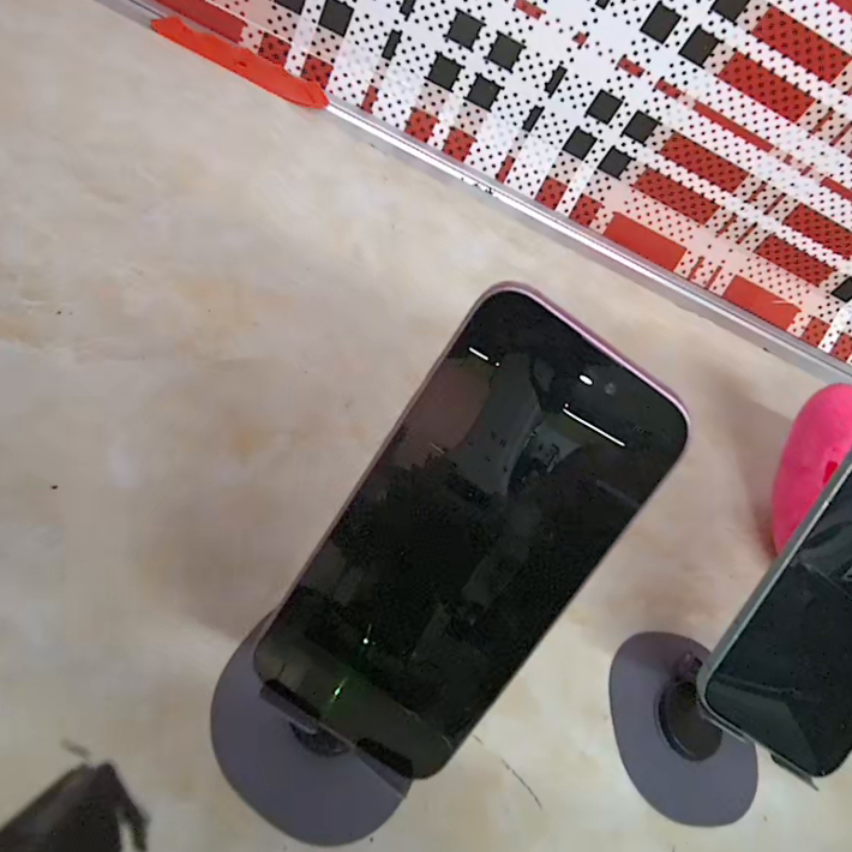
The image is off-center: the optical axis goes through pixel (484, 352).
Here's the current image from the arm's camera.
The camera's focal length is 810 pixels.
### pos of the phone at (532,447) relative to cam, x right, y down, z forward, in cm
0.8, 2.5, 23.0

